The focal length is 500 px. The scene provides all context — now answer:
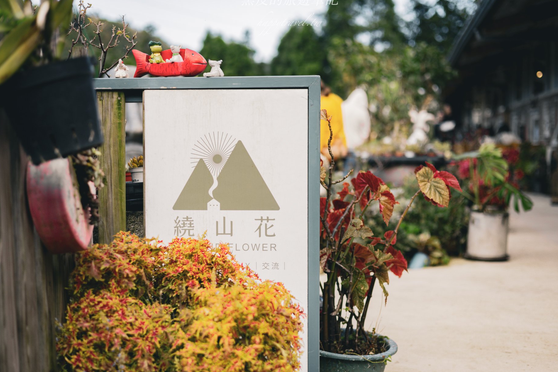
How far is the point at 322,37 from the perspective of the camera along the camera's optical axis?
41.7 meters

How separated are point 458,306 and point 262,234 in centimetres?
260

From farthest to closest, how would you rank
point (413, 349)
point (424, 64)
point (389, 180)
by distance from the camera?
1. point (424, 64)
2. point (389, 180)
3. point (413, 349)

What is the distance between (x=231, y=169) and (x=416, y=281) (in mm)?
3426

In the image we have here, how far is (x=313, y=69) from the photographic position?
35.9 meters

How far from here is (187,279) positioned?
6.85 ft

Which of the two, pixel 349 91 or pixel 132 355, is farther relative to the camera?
pixel 349 91

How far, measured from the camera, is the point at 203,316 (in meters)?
1.79

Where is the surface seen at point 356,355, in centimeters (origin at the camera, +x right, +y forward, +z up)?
(38, 242, -82)

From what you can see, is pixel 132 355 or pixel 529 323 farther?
pixel 529 323

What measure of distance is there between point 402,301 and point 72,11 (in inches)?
141

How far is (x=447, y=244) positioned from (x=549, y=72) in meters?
10.7

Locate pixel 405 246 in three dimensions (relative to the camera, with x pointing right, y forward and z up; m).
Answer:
(1.52, 5.98, -0.73)

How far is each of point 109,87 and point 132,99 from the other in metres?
0.12

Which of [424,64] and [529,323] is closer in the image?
[529,323]

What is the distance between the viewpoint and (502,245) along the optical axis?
19.3ft

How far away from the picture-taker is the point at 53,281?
75.7 inches

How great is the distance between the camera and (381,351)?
2.58m

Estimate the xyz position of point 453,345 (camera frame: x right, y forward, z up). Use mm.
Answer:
(1166, 3308, -1069)

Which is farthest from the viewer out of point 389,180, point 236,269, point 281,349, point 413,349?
point 389,180

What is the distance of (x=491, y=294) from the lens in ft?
14.8

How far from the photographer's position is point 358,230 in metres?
2.44

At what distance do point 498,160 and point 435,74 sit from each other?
35.5 feet
